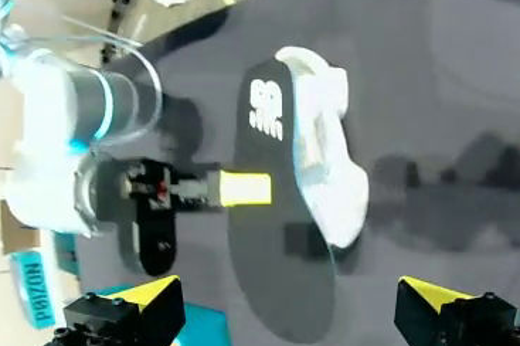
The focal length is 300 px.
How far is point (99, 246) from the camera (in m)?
0.745
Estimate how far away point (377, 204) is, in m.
0.439
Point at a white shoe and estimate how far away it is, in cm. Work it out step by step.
Position in the image: (332, 183)
Edge pixels: (306, 50), (346, 246)
Span in the image = √((346 − 306)² + (246 − 50)²) = 200 px
True span ≈ 27.6 cm
Depth = focal length × true span ÷ span in the image = 300 × 27.6 ÷ 200 = 41.4 cm
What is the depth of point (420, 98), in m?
0.418
